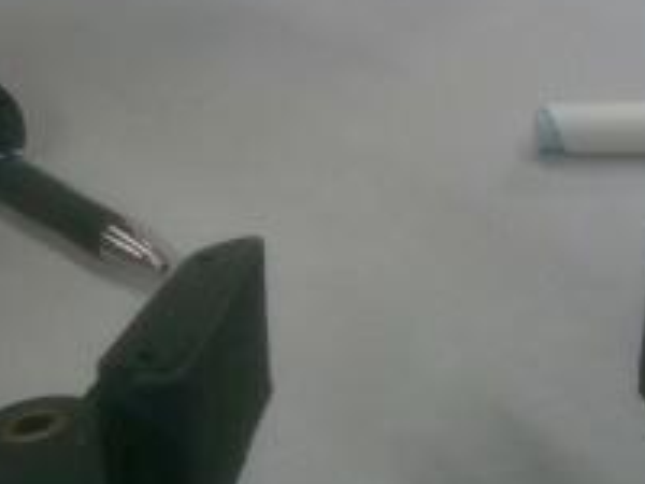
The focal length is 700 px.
From the viewpoint of this photo, the spot at (398, 372) is 14.2 cm away.
When the spot at (575, 221) and the spot at (79, 91) are compared by camera distance, the farther is the spot at (79, 91).
The spot at (562, 466) appears at a camera distance of 12.4 cm.
For the spot at (146, 285) versus the spot at (607, 333), the deeper object is the spot at (146, 285).
Seen from the camera, the spot at (272, 185) lies at a depth of 18.2 cm.
The straight-line distance between the spot at (146, 285) and the spot at (575, 221) is 10.1 cm.
distance from the spot at (562, 466) to the spot at (272, 185) is roughly 9.8 cm
